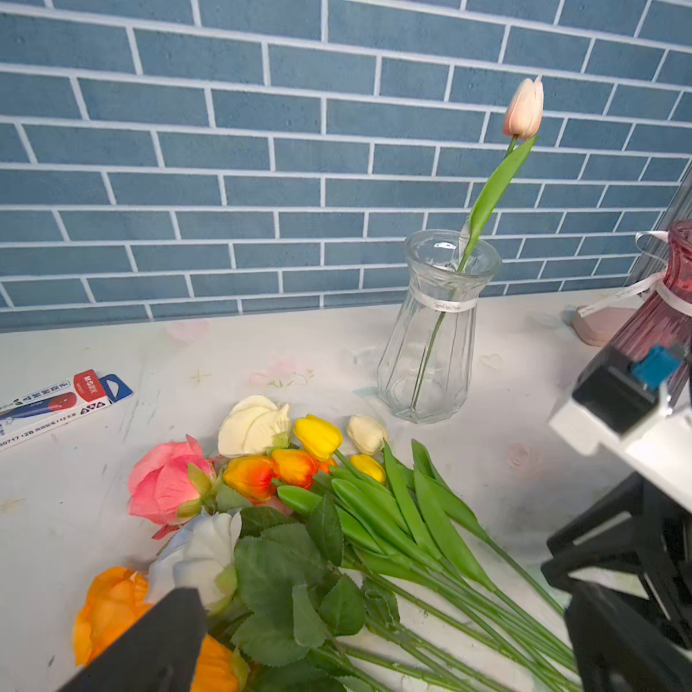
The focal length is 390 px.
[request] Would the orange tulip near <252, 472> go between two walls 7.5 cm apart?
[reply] Yes
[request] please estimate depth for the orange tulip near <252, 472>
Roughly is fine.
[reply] About 31 cm
